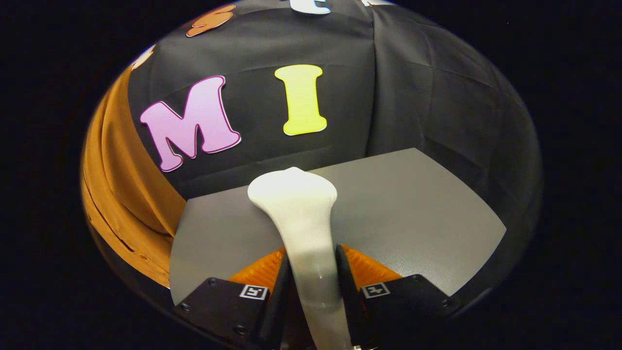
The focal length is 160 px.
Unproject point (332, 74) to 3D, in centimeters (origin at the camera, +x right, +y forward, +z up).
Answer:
(6.9, 48.4, 48.0)

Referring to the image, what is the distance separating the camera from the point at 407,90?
1.622 feet

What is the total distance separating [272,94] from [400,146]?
0.620 metres

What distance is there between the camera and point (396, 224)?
0.165m

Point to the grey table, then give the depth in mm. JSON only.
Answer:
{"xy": [413, 214], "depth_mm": 173}

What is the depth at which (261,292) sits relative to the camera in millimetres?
61

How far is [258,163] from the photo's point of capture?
60.9 centimetres

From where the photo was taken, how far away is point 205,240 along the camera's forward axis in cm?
15.5

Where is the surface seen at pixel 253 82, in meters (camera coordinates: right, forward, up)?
(-0.206, 0.408, 0.385)

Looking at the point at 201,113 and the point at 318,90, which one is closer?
the point at 201,113

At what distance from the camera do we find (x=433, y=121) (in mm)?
485

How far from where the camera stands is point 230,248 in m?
0.151

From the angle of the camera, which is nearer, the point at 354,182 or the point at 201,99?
the point at 354,182

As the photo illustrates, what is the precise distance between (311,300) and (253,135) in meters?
0.577

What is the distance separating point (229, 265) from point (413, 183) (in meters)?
0.280

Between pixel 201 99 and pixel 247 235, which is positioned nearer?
pixel 247 235

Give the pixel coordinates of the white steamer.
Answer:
(299, 218)

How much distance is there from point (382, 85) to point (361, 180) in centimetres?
64.8

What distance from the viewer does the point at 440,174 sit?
229 mm
